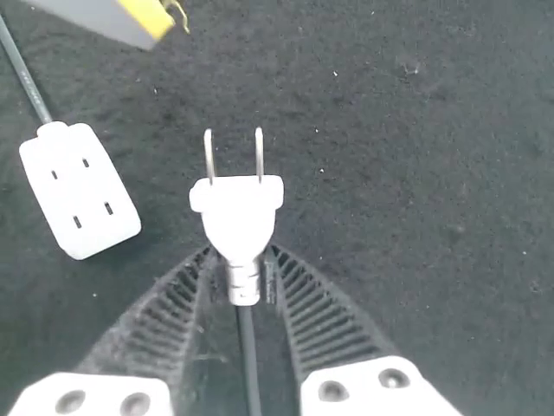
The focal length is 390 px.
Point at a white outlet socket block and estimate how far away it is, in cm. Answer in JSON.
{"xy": [79, 199], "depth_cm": 15.2}
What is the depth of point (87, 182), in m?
0.154
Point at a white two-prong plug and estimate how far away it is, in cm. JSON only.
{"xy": [235, 204], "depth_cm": 10.9}
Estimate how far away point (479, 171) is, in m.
0.231
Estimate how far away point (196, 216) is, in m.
0.182
